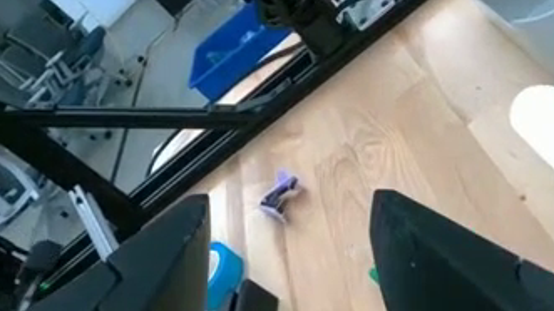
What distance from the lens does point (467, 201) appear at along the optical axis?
400mm

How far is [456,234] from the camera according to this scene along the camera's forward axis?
0.09 meters

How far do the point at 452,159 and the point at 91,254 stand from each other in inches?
21.45

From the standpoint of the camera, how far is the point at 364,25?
620 millimetres

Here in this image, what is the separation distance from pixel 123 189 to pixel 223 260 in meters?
0.31

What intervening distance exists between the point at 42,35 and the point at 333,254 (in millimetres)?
4727

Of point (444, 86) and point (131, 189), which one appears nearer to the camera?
point (444, 86)

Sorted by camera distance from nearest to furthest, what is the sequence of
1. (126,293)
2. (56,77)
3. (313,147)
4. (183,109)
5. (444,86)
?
(126,293)
(444,86)
(313,147)
(183,109)
(56,77)

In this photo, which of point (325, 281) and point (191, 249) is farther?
point (325, 281)

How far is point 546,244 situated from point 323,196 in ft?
0.69

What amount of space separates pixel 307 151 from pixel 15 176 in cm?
326.5

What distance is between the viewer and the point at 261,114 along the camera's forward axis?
0.67 m

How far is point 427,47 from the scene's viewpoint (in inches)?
21.61

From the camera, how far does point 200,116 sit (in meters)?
0.66

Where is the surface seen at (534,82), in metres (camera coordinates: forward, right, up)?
(0.425, 0.196, 0.056)

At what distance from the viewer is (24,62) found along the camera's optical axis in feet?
14.70

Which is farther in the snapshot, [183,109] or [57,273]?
[57,273]

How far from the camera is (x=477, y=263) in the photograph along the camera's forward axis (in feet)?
0.25

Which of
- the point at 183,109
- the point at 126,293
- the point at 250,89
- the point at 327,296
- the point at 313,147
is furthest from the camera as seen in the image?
the point at 250,89

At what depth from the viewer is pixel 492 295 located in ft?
0.22

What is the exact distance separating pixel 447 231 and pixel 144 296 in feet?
0.16

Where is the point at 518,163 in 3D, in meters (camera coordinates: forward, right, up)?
(0.391, 0.167, -0.005)

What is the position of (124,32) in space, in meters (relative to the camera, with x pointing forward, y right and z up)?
(4.628, -1.347, 1.084)
